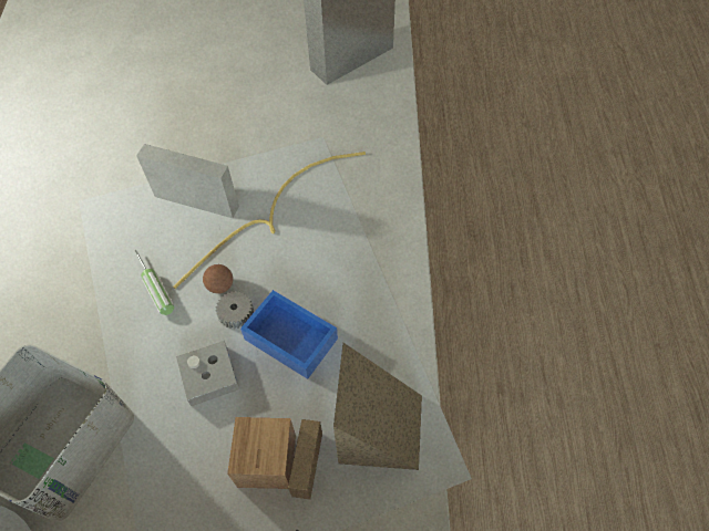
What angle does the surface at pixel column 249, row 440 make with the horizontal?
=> 0 deg
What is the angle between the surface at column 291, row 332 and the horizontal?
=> 0 deg
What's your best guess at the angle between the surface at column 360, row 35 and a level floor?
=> 90 deg
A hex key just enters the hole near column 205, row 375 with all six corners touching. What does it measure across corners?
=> 0.5 inches
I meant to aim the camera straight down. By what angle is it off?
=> 31 deg
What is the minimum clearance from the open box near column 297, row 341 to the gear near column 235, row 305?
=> 0.4 inches
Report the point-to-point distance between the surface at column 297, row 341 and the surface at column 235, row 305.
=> 4.1 inches
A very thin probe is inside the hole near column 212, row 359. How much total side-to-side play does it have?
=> 0.5 inches
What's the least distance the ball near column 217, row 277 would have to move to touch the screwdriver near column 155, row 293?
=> 1.9 inches
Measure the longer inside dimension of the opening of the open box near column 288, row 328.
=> 3.8 inches
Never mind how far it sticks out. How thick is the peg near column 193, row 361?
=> 0.6 inches
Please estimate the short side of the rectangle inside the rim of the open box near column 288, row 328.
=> 2.4 inches
